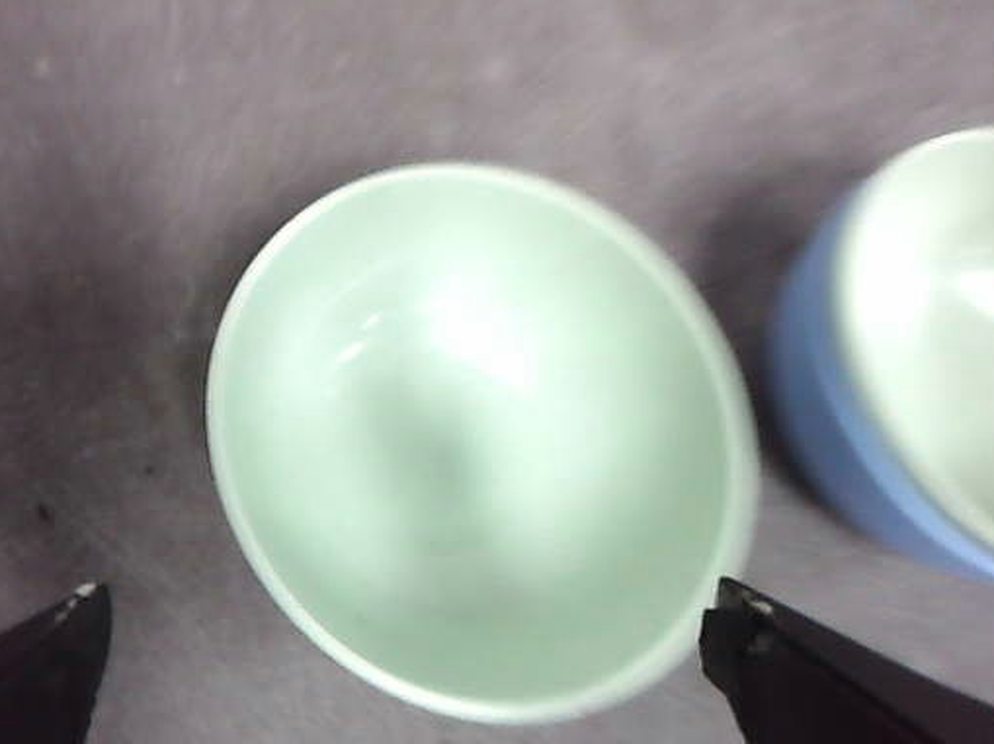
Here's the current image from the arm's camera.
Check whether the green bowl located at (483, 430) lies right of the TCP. yes
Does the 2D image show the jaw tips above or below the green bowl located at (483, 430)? In the 2D image, the jaw tips are below the green bowl located at (483, 430).
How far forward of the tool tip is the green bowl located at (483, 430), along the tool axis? Along the tool axis, the green bowl located at (483, 430) sits beyond the tool tip by 6 inches.
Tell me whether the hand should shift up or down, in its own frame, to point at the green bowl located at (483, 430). In the end effector's frame, pointing straight at the green bowl located at (483, 430) requires the gripper to move down.
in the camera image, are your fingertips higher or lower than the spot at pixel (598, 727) The fingertips are higher in the camera image.
